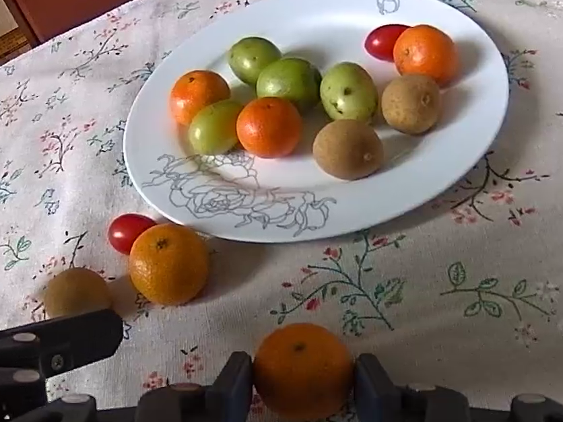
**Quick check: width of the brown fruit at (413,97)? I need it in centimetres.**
2.7 centimetres.

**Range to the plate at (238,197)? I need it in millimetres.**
220 millimetres.

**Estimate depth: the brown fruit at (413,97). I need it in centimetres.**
20.9 centimetres.

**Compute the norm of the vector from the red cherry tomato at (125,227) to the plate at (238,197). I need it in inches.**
2.1 inches.

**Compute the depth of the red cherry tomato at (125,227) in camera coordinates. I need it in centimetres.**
22.1 centimetres.

